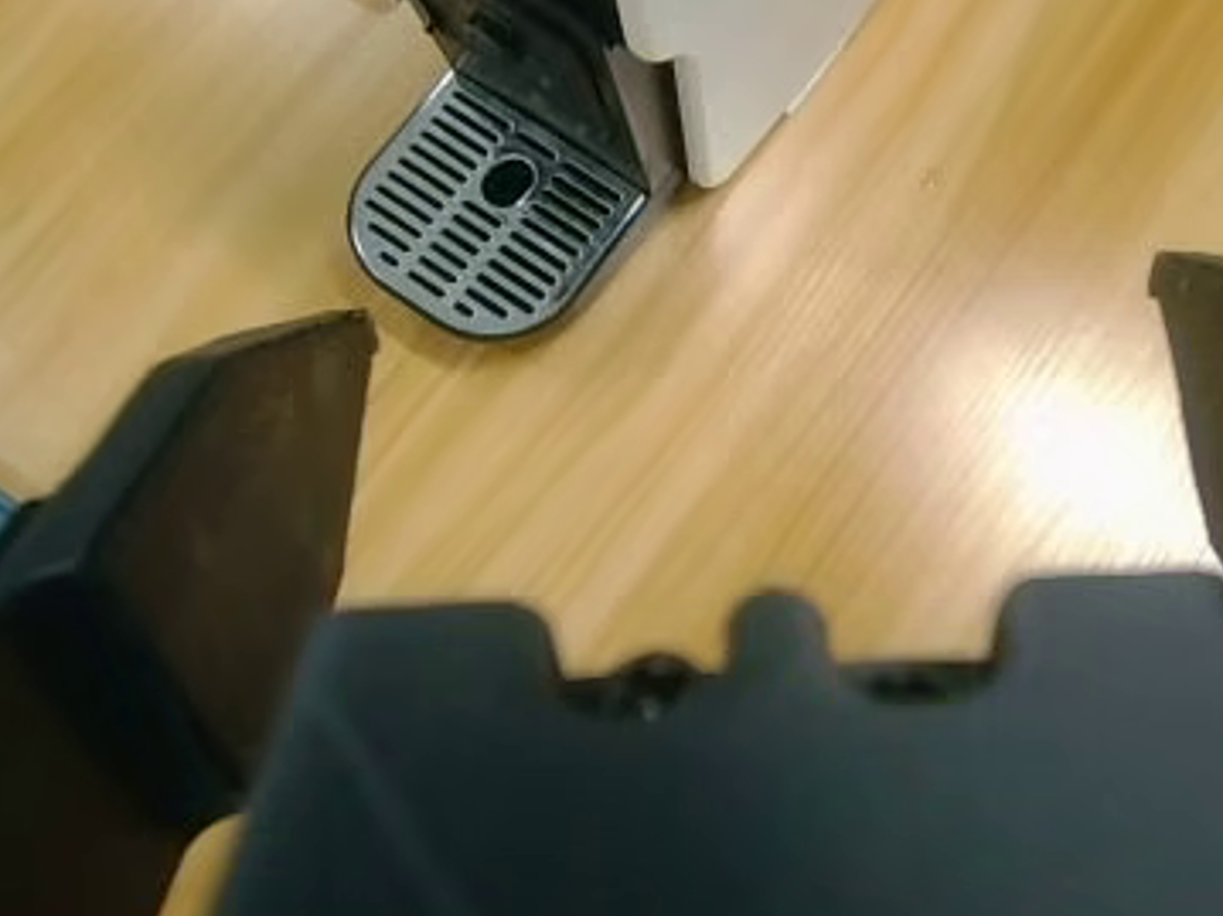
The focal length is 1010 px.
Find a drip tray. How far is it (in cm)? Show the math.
Pixel: (482, 219)
Endpoints: (380, 154), (584, 284)
Size in the image = √((584 - 380)² + (284 - 154)²) = 242 px
Actual size ≈ 8.3 cm
Depth = focal length × actual size / size in the image = 1010 × 8.3 / 242 = 34.6 cm
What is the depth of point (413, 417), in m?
0.345
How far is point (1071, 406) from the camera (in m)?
0.348
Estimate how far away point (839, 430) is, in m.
0.345
